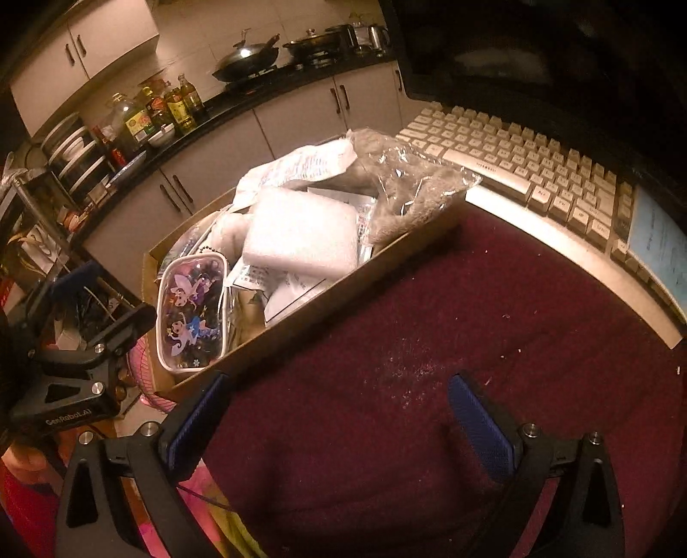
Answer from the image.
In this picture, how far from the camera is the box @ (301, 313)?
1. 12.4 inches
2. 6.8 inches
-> 2
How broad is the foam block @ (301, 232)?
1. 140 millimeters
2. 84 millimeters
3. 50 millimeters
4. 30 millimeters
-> 2
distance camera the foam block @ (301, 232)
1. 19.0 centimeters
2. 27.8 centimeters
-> 1
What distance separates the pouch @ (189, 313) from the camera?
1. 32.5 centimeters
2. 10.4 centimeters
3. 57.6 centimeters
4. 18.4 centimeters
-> 4
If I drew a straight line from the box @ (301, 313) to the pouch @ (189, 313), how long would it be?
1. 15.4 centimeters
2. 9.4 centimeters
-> 2
